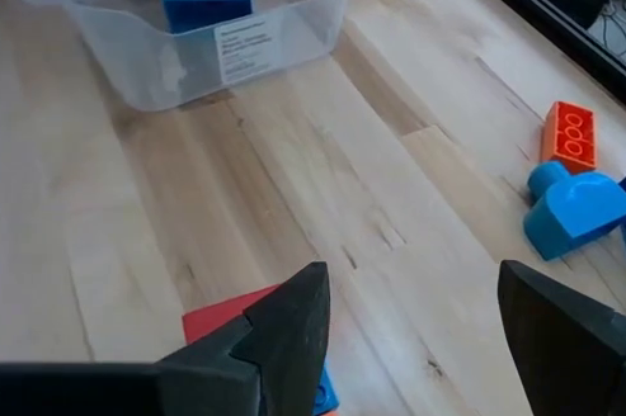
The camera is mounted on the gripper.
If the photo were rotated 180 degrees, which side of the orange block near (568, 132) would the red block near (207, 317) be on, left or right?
Right
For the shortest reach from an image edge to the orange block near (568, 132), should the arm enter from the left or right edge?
Right
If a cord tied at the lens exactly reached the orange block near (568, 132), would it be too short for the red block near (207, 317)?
No
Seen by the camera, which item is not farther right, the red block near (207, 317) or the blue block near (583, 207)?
The red block
